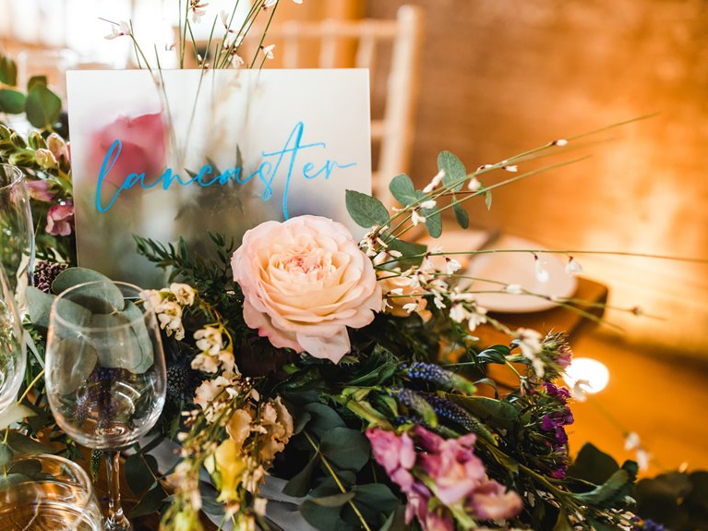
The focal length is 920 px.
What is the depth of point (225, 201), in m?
0.690
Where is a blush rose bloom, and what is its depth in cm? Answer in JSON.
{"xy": [306, 285], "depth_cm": 58.3}
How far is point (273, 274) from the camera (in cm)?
59.3
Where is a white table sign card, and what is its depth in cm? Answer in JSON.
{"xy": [209, 155], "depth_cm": 68.3}
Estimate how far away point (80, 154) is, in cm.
67.0
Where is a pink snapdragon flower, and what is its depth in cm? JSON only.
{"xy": [445, 481], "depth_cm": 50.0}
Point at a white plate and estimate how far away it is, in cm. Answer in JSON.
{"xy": [520, 277], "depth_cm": 101.2}
